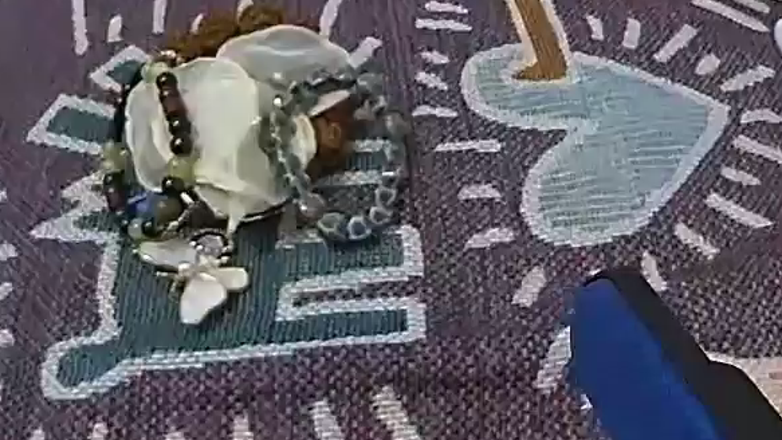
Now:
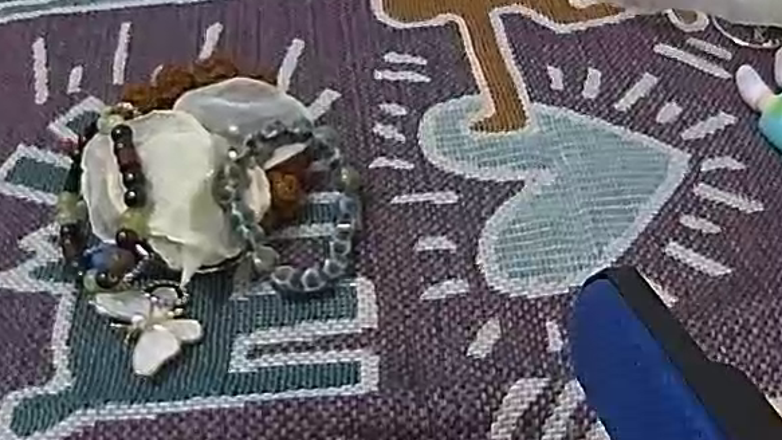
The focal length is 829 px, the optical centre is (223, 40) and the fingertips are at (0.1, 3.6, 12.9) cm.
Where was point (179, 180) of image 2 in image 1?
[224, 127]
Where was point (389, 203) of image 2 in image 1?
[433, 151]
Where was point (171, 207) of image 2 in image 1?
[216, 154]
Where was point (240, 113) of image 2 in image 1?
[284, 60]
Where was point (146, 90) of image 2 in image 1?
[188, 38]
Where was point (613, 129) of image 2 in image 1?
[654, 80]
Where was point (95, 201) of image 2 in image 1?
[141, 149]
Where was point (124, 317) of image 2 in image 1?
[170, 265]
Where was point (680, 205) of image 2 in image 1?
[720, 158]
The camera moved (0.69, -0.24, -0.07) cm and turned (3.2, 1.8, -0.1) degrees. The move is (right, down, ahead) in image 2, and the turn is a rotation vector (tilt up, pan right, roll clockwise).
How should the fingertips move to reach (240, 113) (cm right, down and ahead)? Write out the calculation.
In image 1: (284, 60)
Lens distortion: small
Without the rotation = (284, 60) rotated by (-3.2, -1.8, 0.1) degrees = (258, 106)
Disparity in x = 258 − 240 = 18 px
Pixels from centre = 258 − 223 = 35 px
Depth = (focal length × move right − pixels from centre × move ahead) / disparity = (829 × 0.69 − 35 × (-0.07)) / 18 = (572.01 − (-2.45)) / 18 = 574.46 / 18 = 31.9 cm
Right of the camera = (x − centre x) × depth / focal length = (240 − 223) × 31.9 / 829 = 0.7 cm
Down from the camera = (y − centre y) × depth / focal length = (113 − 40) × 31.9 / 829 = 2.8 cm
Offset = (right, down, depth) − fingertips = (0.7, 2.8, 31.9) − (0.1, 3.6, 12.9) = (0.6, -0.8, 19.0) cm
Is that point where the fingertips would close? no
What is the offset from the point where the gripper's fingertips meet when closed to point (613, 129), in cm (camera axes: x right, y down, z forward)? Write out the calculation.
In image 1: (654, 80)
Lens distortion: too large to triangulate
Depth ≈ 32.1 cm
Right of the camera ≈ 16.5 cm
Down from the camera ≈ 3.7 cm
Offset = (right, down, depth) − fingertips = (16.5, 3.7, 32.1) − (0.1, 3.6, 12.9) = (16.4, 0.1, 19.2) cm
Is that point where the fingertips would close? no
